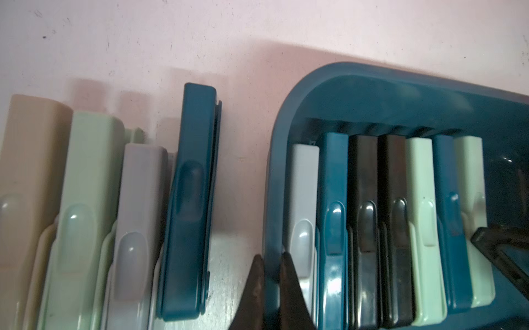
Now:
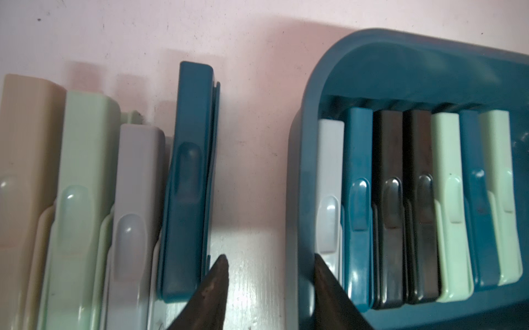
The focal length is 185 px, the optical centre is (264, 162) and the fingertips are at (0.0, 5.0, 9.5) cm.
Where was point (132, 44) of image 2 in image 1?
[136, 62]
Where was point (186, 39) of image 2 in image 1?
[189, 58]
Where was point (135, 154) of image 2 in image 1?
[139, 173]
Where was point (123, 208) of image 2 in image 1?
[125, 227]
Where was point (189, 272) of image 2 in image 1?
[189, 291]
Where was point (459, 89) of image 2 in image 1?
[434, 114]
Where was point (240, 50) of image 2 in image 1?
[241, 70]
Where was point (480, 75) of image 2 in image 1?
[454, 104]
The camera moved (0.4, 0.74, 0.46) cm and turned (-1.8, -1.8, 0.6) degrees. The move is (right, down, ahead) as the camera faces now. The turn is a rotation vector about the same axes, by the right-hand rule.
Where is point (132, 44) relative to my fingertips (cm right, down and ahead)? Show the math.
Same point in image 1: (136, 62)
Lens distortion: small
With the camera's turn undone = (136, 62) rotated by (1.8, 1.8, -0.6) degrees = (141, 58)
Shift in y = 58 − 44 = 14 px
Pixels from centre = 58 − 162 = -104 px
Depth = (focal length × move down − pixels from centre × move ahead) ÷ shift = (185 × 0.74 − (-104) × 0.46) ÷ 14 = (136.9 − (-47.84)) ÷ 14 = 184.74 ÷ 14 = 13.2 cm
Right of the camera ≈ -9.4 cm
Down from the camera ≈ -7.9 cm
Offset = (right, down, depth) − fingertips = (-9.4, -7.9, 13.2) − (0.0, 5.0, 9.5) = (-9.4, -12.9, 3.7) cm
Between the fingers? no
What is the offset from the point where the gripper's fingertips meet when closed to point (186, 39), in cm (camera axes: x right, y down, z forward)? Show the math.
Same point in image 1: (189, 58)
Lens distortion: small
With the camera's turn undone = (189, 58) rotated by (1.8, 1.8, -0.6) degrees = (193, 52)
Shift in y = 52 − 39 = 13 px
Pixels from centre = 52 − 162 = -110 px
Depth = (focal length × move down − pixels from centre × move ahead) ÷ shift = (185 × 0.74 − (-110) × 0.46) ÷ 13 = (136.9 − (-50.6)) ÷ 13 = 187.5 ÷ 13 = 14.4 cm
Right of the camera ≈ -6.1 cm
Down from the camera ≈ -8.9 cm
Offset = (right, down, depth) − fingertips = (-6.1, -8.9, 14.4) − (0.0, 5.0, 9.5) = (-6.1, -13.9, 4.9) cm
Between the fingers? no
